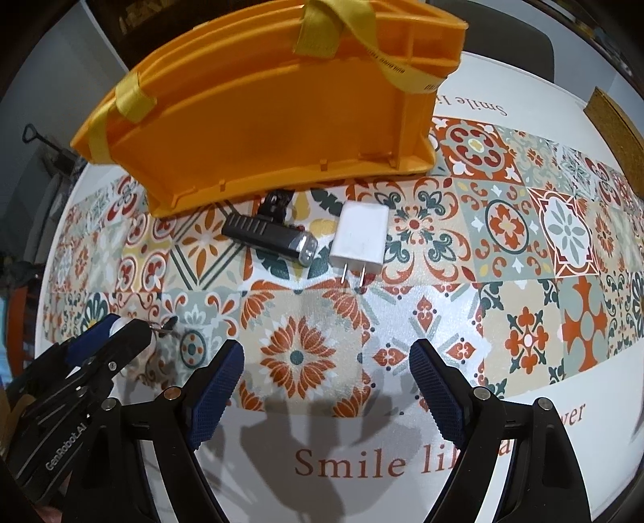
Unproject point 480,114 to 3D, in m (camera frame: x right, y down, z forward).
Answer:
(0.200, -0.211, 0.223)

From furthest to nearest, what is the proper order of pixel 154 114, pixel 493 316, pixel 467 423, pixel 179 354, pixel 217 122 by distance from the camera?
pixel 179 354
pixel 493 316
pixel 217 122
pixel 154 114
pixel 467 423

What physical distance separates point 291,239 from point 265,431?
142mm

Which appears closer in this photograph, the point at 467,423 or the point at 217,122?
the point at 467,423

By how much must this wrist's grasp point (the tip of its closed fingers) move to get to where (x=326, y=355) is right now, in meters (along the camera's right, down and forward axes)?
(-0.001, 0.018, 0.039)

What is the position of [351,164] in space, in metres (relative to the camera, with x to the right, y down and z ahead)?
(0.021, -0.095, 0.194)

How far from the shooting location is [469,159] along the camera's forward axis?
202 millimetres

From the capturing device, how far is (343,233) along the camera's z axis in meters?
0.168

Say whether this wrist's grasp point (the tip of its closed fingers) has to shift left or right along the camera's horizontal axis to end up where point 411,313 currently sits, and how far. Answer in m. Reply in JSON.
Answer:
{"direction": "right", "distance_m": 0.060}

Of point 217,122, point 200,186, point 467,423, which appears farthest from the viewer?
point 200,186

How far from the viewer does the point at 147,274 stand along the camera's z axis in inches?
8.35

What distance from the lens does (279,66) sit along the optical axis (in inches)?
3.87

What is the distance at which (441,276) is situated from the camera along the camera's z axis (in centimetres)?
17.3

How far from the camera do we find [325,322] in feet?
0.573

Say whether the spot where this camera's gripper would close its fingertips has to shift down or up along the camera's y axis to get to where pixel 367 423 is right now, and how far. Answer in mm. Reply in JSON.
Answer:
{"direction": "down", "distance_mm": 65}

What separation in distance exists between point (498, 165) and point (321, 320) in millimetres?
237

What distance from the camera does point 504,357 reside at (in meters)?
0.146

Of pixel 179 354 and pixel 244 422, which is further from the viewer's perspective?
pixel 179 354

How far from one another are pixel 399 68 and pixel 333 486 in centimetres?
26.8

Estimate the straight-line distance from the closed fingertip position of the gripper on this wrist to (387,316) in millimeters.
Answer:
59

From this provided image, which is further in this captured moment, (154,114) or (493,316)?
(493,316)

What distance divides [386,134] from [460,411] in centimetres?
18.5

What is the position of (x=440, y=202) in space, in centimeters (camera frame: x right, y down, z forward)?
(9.8, -6.4, 19.0)

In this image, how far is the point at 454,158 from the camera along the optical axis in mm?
204

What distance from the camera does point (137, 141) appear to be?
12.4cm

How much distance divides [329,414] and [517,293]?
175 mm

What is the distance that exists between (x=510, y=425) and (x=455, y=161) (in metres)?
0.230
